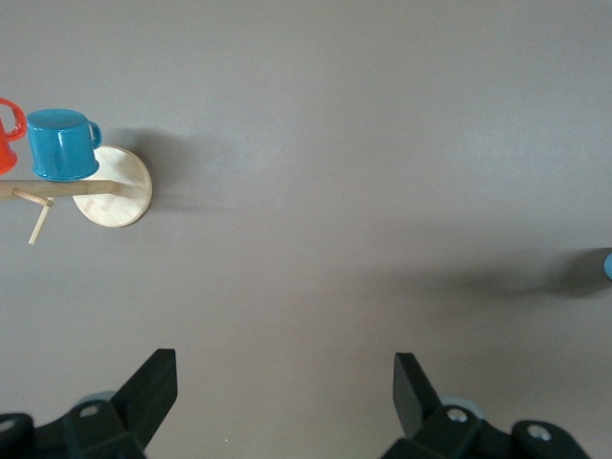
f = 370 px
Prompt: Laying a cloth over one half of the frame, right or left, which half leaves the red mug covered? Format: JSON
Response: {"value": "left"}

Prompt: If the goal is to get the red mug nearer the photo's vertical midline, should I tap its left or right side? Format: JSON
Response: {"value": "left"}

